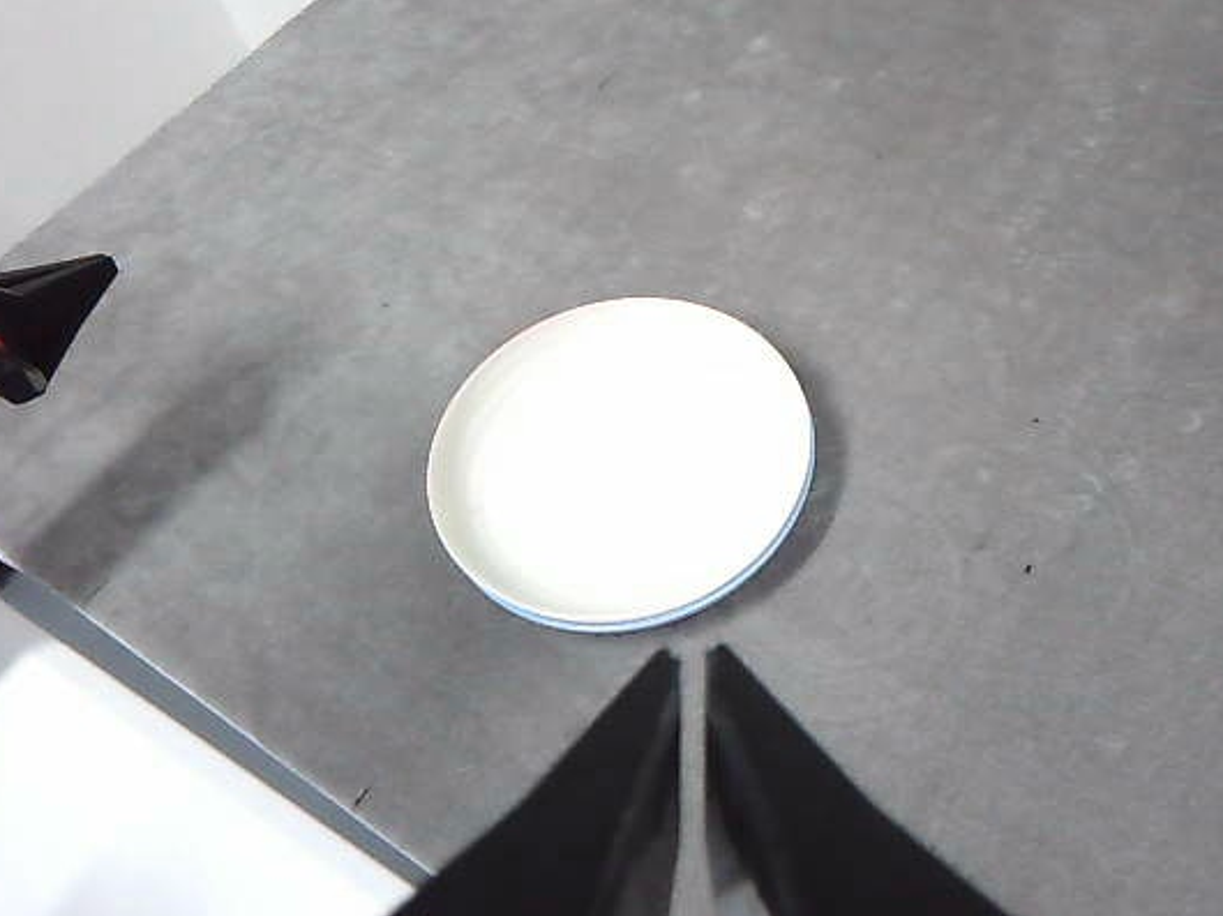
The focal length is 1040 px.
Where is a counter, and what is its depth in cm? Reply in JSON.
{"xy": [1083, 342], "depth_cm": 55.6}
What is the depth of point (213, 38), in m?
1.440
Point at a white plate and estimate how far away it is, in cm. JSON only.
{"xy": [619, 455], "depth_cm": 56.0}
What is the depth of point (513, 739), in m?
0.491
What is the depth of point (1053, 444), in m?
0.523
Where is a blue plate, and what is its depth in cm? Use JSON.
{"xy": [785, 515], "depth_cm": 51.2}
